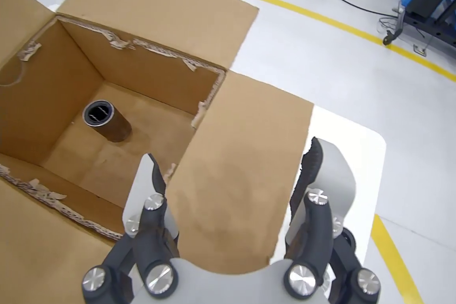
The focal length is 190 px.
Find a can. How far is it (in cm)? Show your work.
Pixel: (105, 120)
Edge pixels: (97, 131), (118, 111)
Size in pixels = √((118 - 97)² + (131 - 111)²) = 29 px
Actual size ≈ 4.8 cm
Distance = focal length · actual size / size in pixels = 190 · 4.8 / 29 = 31.4 cm
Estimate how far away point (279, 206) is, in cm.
18.3
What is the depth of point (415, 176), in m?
1.03
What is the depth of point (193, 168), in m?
0.20
